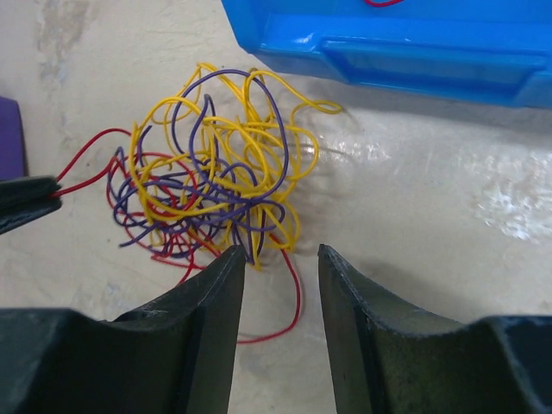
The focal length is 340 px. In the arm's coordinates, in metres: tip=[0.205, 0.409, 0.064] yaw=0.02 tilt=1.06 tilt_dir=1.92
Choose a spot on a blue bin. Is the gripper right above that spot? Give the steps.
Blue bin: pixel (484, 51)
Going straight down, the gripper lands at: (320, 251)
Error right in the image ≈ 0.081 m
Error up in the image ≈ 0.062 m
Image right, in the arm's axes = (cos(yaw), sin(yaw)) = (cos(0.02), sin(0.02)) = (1.000, 0.020)
Image up, in the arm's axes = (-sin(yaw), cos(yaw)) = (-0.020, 1.000)
Move = error right × image right + error up × image up = 0.081 × (1.000, 0.020) + 0.062 × (-0.020, 1.000) = (0.080, 0.064) m
Target = tip + move = (0.205, 0.409) + (0.080, 0.064) = (0.285, 0.473) m
Length of the move = √(0.080² + 0.064²) = 0.102 m
Lined up (within 0.02 m)? 0.102 ≥ 0.02, so no
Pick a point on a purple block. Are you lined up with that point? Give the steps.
Purple block: pixel (12, 150)
Going straight down, the gripper lands at: (320, 251)
Error right in the image ≈ -0.309 m
Error up in the image ≈ 0.095 m
Image right, in the arm's axes = (cos(yaw), sin(yaw)) = (cos(0.02), sin(0.02)) = (1.000, 0.020)
Image up, in the arm's axes = (-sin(yaw), cos(yaw)) = (-0.020, 1.000)
Move = error right × image right + error up × image up = -0.309 × (1.000, 0.020) + 0.095 × (-0.020, 1.000) = (-0.311, 0.089) m
Target = tip + move = (0.205, 0.409) + (-0.311, 0.089) = (-0.106, 0.498) m
Length of the move = √((-0.311)² + 0.089²) = 0.323 m
Lined up (within 0.02 m)? 0.323 ≥ 0.02, so no
